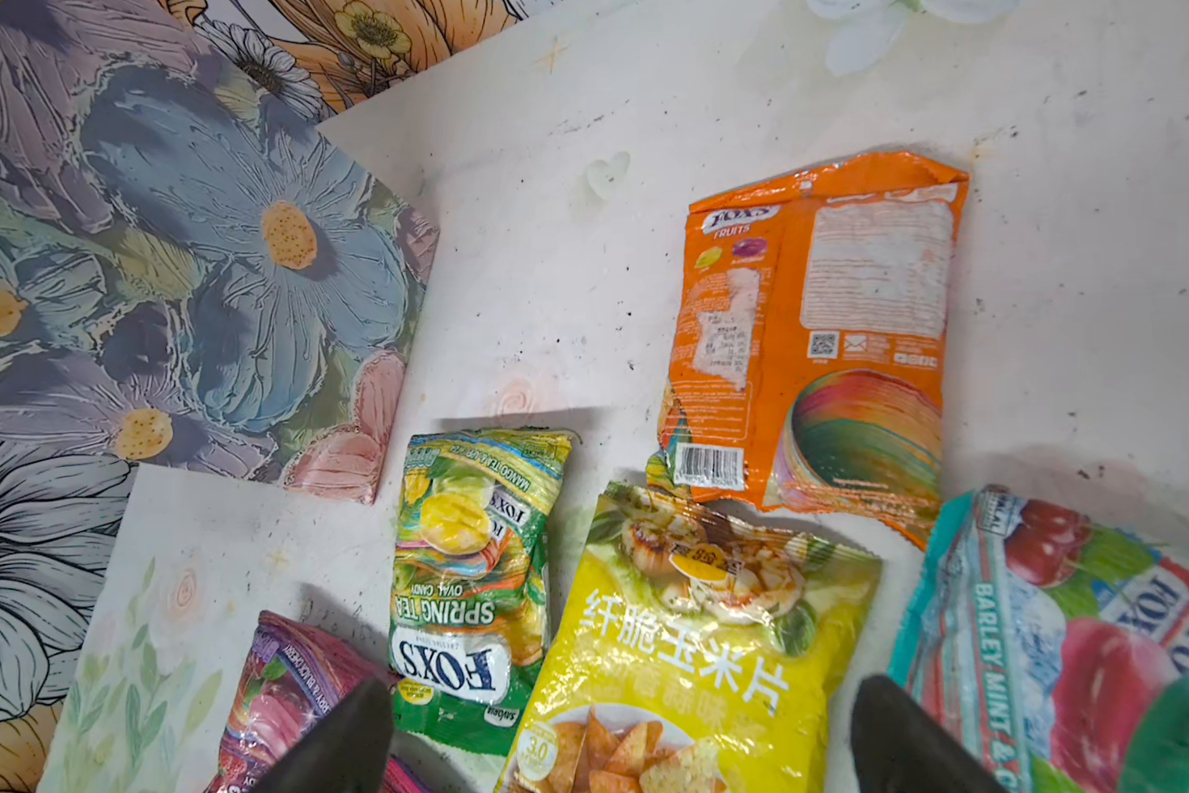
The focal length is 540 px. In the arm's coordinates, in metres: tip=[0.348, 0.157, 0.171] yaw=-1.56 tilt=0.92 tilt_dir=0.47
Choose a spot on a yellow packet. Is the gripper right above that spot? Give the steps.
Yellow packet: at (684, 682)
Spot straight below the gripper: (804, 642)
Error right in the picture ≈ -0.049 m
Error up in the picture ≈ -0.015 m
Picture right, in the arm's axes = (cos(yaw), sin(yaw)) = (cos(-1.56), sin(-1.56)) = (0.011, -1.000)
Picture up, in the arm's axes = (-sin(yaw), cos(yaw)) = (1.000, 0.011)
Move = error right × picture right + error up × picture up = -0.049 × (0.011, -1.000) + (-0.015) × (1.000, 0.011) = (-0.016, 0.049) m
Target = tip + move = (0.348, 0.157) + (-0.016, 0.049) = (0.332, 0.206) m
Length of the move = √((-0.016)² + 0.049²) = 0.052 m
Lined up (within 0.02 m)? 0.052 ≥ 0.02, so no
